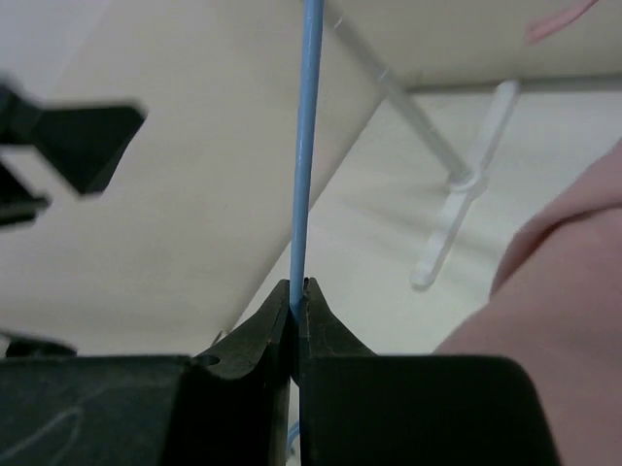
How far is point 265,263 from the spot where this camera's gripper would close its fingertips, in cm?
80.4

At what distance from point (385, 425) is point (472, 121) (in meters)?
0.740

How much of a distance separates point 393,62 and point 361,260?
45.2 centimetres

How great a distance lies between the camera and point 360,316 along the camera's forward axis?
0.650 meters

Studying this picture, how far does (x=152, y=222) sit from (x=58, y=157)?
573mm

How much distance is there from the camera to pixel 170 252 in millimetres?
834

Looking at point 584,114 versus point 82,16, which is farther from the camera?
point 82,16

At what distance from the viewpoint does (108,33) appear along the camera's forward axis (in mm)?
671

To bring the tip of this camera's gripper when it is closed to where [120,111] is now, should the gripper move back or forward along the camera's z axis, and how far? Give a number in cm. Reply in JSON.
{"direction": "forward", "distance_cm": 9.0}

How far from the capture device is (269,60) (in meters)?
0.808

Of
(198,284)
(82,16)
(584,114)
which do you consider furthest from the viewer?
(198,284)

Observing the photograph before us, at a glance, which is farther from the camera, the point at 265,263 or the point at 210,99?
the point at 265,263

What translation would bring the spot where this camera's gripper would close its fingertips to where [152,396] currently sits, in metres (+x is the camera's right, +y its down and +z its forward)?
(-0.008, -0.006, -0.118)

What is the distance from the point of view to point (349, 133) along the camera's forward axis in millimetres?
941

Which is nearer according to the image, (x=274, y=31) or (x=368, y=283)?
(x=368, y=283)

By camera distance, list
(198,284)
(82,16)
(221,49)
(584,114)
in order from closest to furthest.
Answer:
(584,114) → (82,16) → (221,49) → (198,284)

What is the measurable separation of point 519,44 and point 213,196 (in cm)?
63.0

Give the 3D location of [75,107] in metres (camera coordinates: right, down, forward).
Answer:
(-0.152, -0.082, 0.242)

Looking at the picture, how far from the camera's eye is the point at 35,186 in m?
0.680

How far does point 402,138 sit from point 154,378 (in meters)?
0.827

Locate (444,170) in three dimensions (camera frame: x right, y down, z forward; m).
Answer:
(0.231, -0.115, 0.673)

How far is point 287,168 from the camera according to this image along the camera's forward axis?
0.897 metres

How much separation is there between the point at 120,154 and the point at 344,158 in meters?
0.740

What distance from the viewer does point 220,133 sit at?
2.648ft

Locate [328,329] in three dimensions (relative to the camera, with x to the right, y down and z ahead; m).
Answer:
(0.004, 0.022, 0.091)

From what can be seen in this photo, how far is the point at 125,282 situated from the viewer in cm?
81.0

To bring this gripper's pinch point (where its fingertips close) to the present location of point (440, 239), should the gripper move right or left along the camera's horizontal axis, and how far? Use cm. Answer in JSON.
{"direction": "right", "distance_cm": 20.0}
